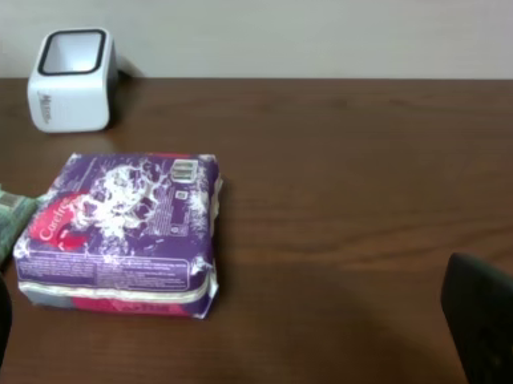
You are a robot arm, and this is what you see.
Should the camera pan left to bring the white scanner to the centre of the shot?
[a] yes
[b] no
a

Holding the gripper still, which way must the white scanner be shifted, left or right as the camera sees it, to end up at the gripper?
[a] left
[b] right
b

